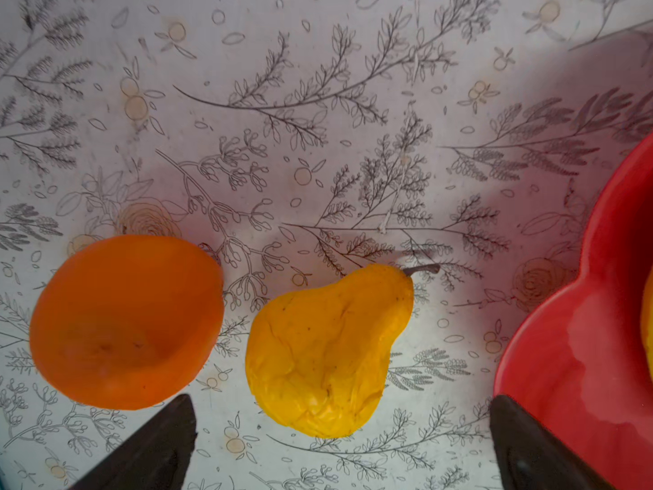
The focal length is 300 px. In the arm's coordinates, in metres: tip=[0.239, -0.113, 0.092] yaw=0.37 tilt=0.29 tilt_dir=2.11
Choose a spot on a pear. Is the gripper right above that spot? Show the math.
Pear: at (326, 354)
Going straight down, the gripper lands at: (353, 345)
Error right in the picture ≈ -0.011 m
Error up in the picture ≈ -0.002 m
Picture right, in the arm's axes = (cos(yaw), sin(yaw)) = (cos(0.37), sin(0.37)) = (0.932, 0.362)
Picture up, in the arm's axes = (-sin(yaw), cos(yaw)) = (-0.362, 0.932)
Move = error right * picture right + error up * picture up = -0.011 * (0.932, 0.362) + (-0.002) * (-0.362, 0.932) = (-0.010, -0.006) m
New position = tip + move = (0.239, -0.113) + (-0.010, -0.006) = (0.229, -0.119) m
Length of the move = sqrt((-0.010)^2 + (-0.006)^2) = 0.012 m
Lined up (within 0.02 m)? 0.012 < 0.02, so yes
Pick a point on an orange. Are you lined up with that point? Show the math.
Orange: at (125, 320)
Going straight down, the gripper lands at: (353, 345)
Error right in the picture ≈ -0.091 m
Error up in the picture ≈ 0.013 m
Picture right, in the arm's axes = (cos(yaw), sin(yaw)) = (cos(0.37), sin(0.37)) = (0.932, 0.362)
Picture up, in the arm's axes = (-sin(yaw), cos(yaw)) = (-0.362, 0.932)
Move = error right * picture right + error up * picture up = -0.091 * (0.932, 0.362) + 0.013 * (-0.362, 0.932) = (-0.090, -0.021) m
New position = tip + move = (0.239, -0.113) + (-0.090, -0.021) = (0.149, -0.134) m
Length of the move = sqrt((-0.090)^2 + (-0.021)^2) = 0.092 m
Lined up (within 0.02 m)? 0.092 >= 0.02, so no
